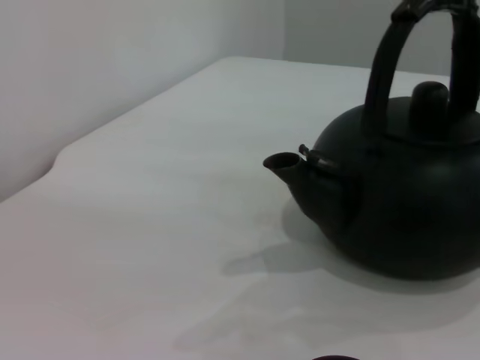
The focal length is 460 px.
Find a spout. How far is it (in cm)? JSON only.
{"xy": [287, 165], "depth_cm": 24.2}
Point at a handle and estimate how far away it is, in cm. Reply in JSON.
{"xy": [403, 28], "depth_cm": 24.6}
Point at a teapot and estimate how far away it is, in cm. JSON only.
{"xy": [387, 181], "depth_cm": 25.7}
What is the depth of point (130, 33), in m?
0.535
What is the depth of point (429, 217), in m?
0.252
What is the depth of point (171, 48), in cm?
61.9
